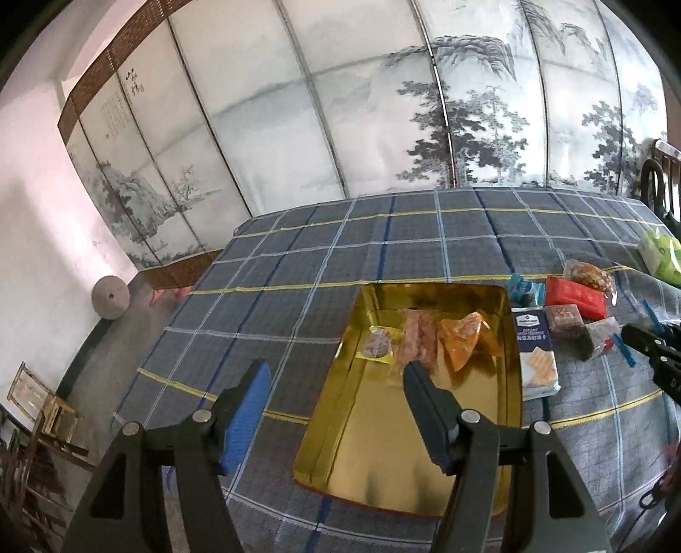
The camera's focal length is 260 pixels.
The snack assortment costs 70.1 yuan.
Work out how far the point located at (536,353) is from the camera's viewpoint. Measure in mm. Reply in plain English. 211 millimetres, roughly.
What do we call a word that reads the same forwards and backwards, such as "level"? A word that reads the same in both directions is called a palindrome.
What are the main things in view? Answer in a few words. Gold tray, snack packets, checked cloth, painted screen, gripper arms
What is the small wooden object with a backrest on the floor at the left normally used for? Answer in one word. Sitting
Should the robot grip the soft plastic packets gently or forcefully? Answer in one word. Gently
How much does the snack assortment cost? The snack assortment costs 70.1 yuan.
